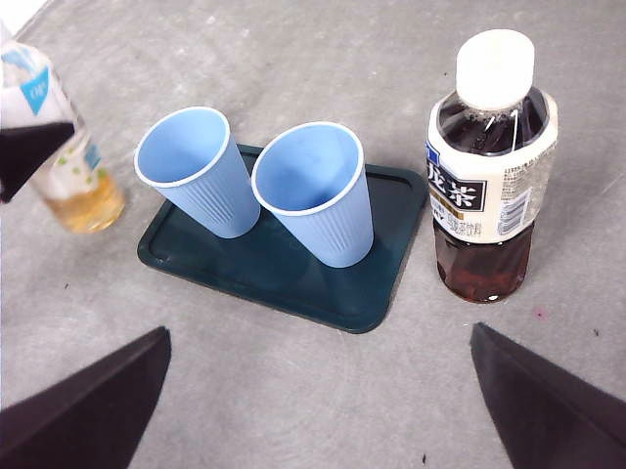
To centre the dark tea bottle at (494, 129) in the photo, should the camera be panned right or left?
right

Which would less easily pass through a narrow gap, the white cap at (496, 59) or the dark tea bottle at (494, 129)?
the dark tea bottle

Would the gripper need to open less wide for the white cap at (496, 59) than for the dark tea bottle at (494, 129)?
yes

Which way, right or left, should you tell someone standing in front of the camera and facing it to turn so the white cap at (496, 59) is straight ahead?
left

